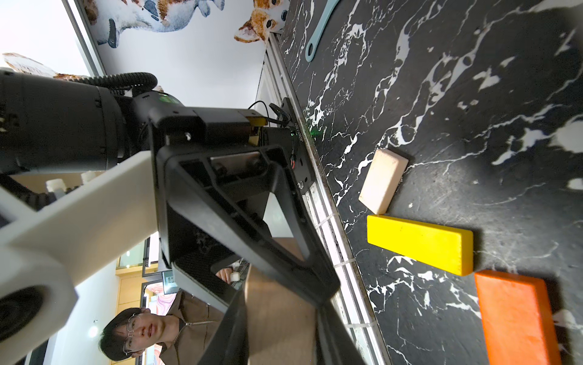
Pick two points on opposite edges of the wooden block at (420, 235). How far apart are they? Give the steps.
Real span ≈ 3.2 cm
Opposite edges: (417, 260), (423, 222)
Span in pixels = √((423 − 417)² + (260 − 222)²) = 38 px
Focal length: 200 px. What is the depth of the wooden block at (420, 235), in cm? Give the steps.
Depth = focal length × real span / span in pixels = 200 × 3.2 / 38 = 16.8 cm
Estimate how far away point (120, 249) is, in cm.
11.1
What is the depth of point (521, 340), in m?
0.121
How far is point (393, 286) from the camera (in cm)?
21.8
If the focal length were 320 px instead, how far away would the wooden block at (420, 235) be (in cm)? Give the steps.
Depth = focal length × real span / span in pixels = 320 × 3.2 / 38 = 26.9 cm
